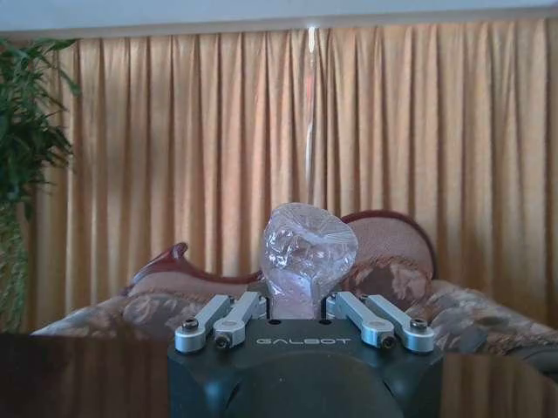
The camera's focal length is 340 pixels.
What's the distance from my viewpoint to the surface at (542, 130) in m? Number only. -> 2.24
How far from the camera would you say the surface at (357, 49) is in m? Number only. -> 2.39
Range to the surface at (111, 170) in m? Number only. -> 2.52
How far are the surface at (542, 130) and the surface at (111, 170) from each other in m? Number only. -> 3.01
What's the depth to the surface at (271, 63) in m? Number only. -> 2.41
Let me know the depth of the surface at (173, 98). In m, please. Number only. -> 2.48
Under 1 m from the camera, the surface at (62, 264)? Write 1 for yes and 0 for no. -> 0
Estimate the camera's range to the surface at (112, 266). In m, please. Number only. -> 2.52
